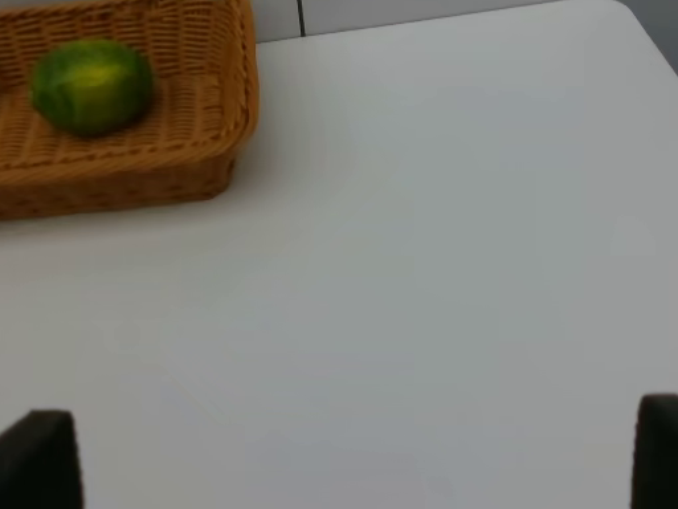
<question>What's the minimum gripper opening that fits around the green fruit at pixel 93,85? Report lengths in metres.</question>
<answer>I'd put it at 0.081 m.</answer>
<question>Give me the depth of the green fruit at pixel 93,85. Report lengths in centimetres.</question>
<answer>Looks like 54.6 cm.</answer>
